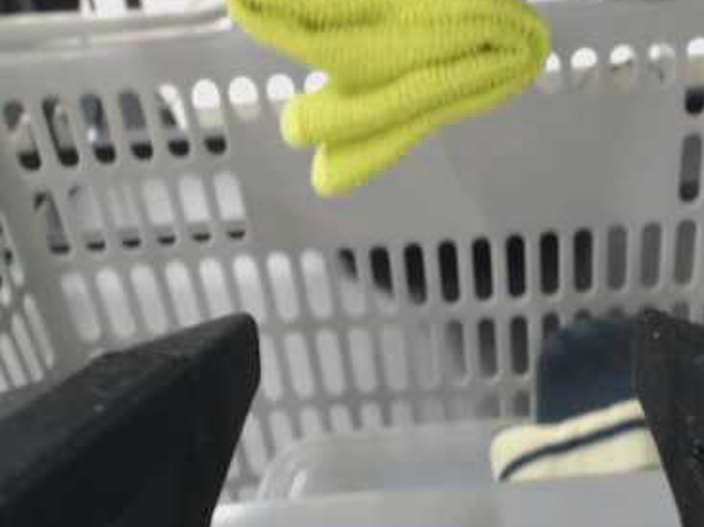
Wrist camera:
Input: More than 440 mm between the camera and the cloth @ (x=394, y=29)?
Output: Nope.
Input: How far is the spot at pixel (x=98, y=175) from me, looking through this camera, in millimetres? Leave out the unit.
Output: 490
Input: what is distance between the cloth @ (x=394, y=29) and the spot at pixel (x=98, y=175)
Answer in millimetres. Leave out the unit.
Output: 191
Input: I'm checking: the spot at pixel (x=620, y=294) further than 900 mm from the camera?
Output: Nope.
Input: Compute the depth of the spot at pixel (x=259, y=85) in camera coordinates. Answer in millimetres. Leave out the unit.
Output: 470
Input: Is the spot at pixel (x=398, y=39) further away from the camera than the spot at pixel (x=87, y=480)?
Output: Yep.
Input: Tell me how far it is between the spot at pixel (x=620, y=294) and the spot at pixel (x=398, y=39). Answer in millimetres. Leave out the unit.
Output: 213
